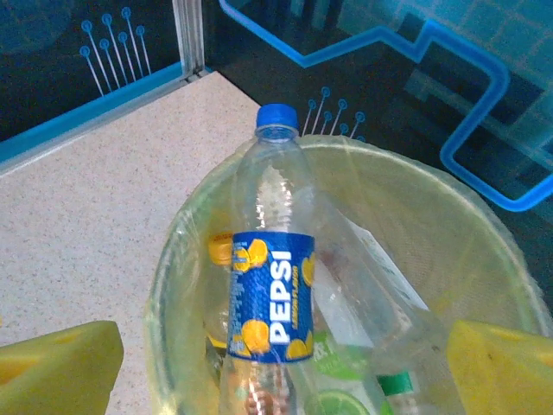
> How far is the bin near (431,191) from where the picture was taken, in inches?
Close to 11.8 inches.
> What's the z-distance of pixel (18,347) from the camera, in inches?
Roughly 2.9 inches from the viewpoint.
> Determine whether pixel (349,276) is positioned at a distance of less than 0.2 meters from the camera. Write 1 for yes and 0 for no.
0
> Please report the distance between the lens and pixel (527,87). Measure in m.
I'd say 0.356 meters.
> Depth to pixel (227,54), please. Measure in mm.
684 millimeters or so.
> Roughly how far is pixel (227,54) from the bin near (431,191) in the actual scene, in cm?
Around 54.2 centimeters, point to point.
